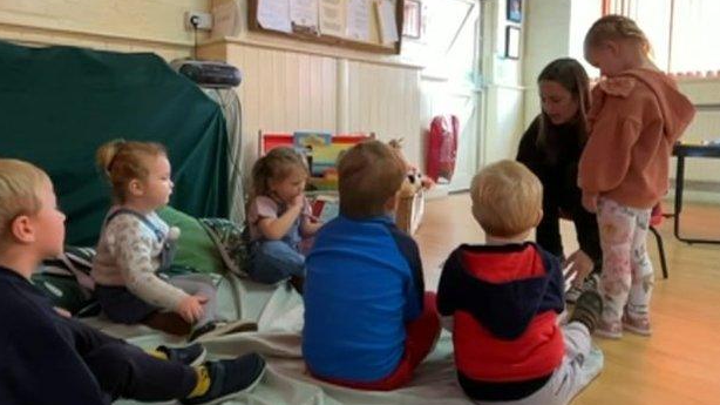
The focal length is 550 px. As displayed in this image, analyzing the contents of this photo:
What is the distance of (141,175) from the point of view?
61.8 inches

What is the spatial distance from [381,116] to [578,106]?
206 cm

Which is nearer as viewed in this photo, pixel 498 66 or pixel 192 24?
pixel 192 24

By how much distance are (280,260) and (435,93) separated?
10.9 ft

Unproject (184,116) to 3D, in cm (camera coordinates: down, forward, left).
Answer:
(-42, 262, 84)

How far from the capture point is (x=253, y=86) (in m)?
3.09

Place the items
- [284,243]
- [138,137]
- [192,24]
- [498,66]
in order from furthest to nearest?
1. [498,66]
2. [192,24]
3. [138,137]
4. [284,243]

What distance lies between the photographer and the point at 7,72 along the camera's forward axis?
6.96ft

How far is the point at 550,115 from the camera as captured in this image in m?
2.06

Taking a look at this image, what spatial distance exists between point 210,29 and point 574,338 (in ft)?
8.42

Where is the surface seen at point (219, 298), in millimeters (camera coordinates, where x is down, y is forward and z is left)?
(325, 1922, 481)

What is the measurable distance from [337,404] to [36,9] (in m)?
2.31

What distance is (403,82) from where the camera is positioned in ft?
13.4

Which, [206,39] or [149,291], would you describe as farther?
[206,39]

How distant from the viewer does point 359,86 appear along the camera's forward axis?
3733 millimetres

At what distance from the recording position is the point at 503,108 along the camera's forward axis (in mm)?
5680

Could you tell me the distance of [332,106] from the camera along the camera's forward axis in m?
3.55

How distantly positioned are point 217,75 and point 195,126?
0.29 metres

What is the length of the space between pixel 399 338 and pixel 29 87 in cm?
184

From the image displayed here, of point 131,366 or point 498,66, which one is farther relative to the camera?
point 498,66

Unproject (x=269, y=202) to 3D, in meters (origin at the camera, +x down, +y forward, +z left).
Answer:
(0.00, 2.05, 0.34)

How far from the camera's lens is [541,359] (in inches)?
46.1

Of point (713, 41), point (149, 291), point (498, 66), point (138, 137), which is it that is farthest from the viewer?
point (498, 66)
